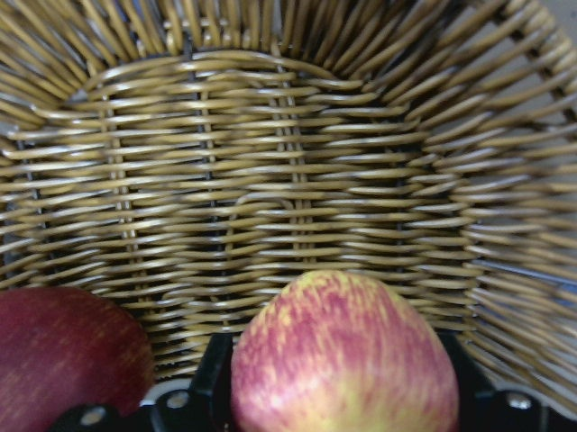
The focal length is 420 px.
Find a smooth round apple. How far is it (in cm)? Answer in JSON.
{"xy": [339, 355], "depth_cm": 10.3}
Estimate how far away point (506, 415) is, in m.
0.101
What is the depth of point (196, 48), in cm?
14.9
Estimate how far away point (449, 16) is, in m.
0.117
